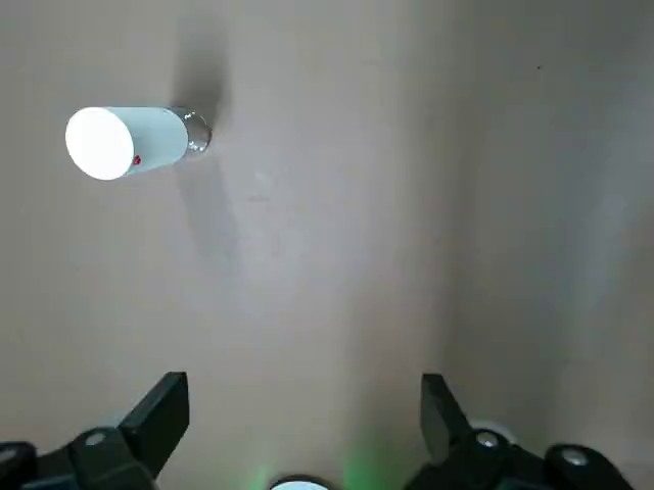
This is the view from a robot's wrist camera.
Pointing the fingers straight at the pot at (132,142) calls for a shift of sixteen centimetres to the left and twelve centimetres up.
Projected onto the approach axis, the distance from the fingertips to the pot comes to nineteen centimetres.
